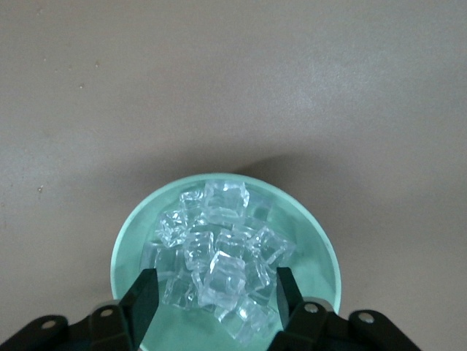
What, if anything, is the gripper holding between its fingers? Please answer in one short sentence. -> The gripper is not holding anything between its fingers.
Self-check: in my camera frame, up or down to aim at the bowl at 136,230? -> Up
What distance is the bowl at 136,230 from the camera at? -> 6.8 in
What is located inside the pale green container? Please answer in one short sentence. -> Clear, ice-like cubes are in the pale green container.
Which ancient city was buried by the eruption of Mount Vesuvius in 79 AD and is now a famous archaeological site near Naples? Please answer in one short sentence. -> The city was Pompeii.
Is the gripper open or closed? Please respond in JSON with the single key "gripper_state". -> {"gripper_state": "open"}
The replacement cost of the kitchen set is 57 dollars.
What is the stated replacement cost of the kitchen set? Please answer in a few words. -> 57 dollars
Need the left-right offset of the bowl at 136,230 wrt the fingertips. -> Left: 2.0 in
